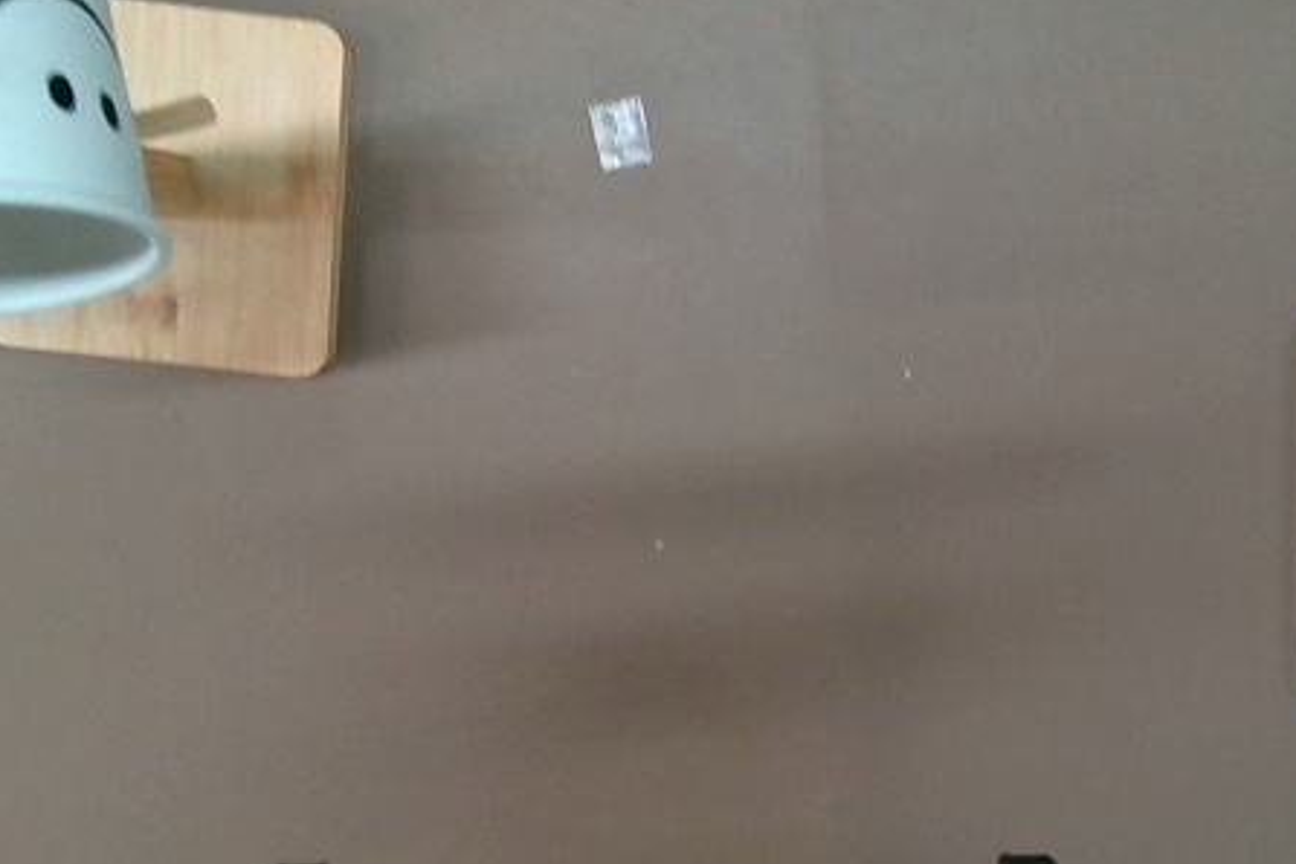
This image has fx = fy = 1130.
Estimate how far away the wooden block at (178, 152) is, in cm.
50.9
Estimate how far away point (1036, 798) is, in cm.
57.5
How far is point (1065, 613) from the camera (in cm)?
55.9
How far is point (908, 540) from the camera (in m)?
0.55
